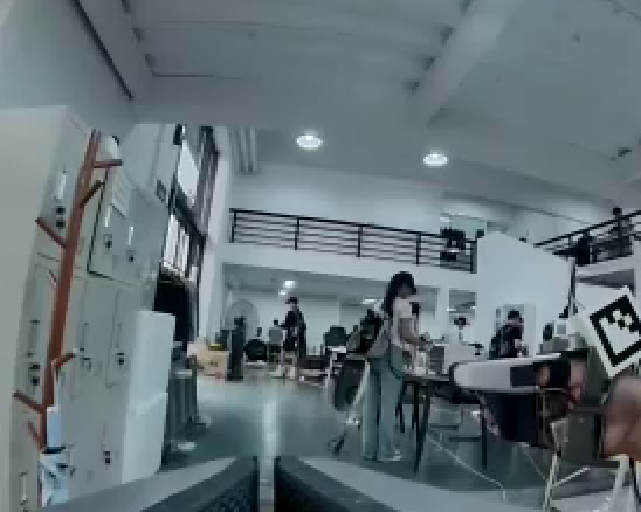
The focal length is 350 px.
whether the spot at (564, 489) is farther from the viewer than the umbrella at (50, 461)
Yes
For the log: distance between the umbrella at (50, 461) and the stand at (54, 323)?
Approximately 1.1 ft
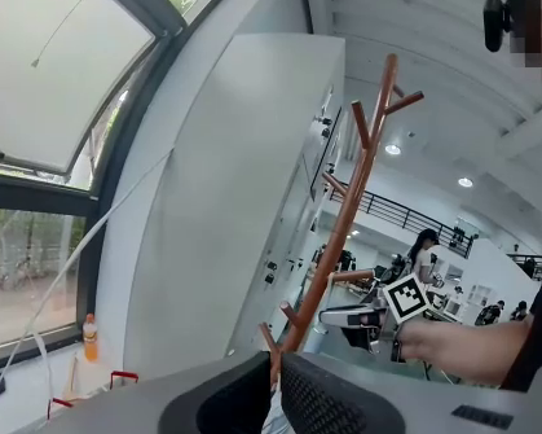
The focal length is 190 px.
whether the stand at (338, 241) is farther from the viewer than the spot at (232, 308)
No
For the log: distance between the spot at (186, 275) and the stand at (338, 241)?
Approximately 1.4 ft
